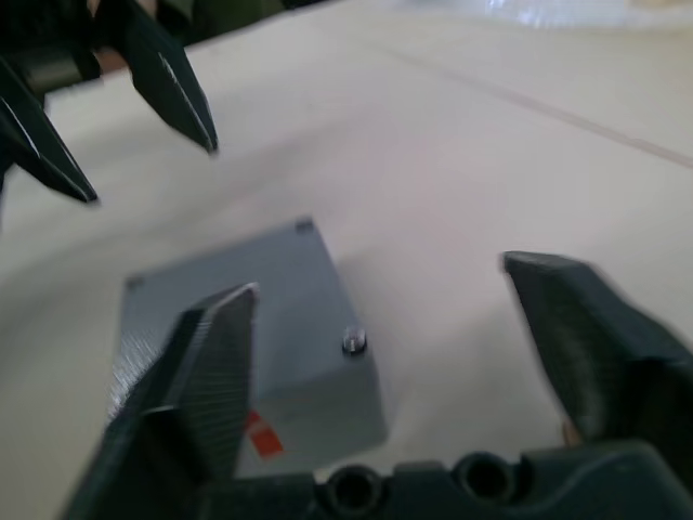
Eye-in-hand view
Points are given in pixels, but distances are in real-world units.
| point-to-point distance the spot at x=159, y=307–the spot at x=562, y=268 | 12.5cm |
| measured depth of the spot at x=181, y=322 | 7.7cm |
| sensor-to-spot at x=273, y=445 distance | 12.5cm |
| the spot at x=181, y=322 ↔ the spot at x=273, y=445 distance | 6.5cm |
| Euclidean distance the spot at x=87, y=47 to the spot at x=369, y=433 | 18.0cm |
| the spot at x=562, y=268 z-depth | 8.0cm |
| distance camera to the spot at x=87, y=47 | 16.4cm |
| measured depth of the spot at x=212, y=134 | 13.6cm |
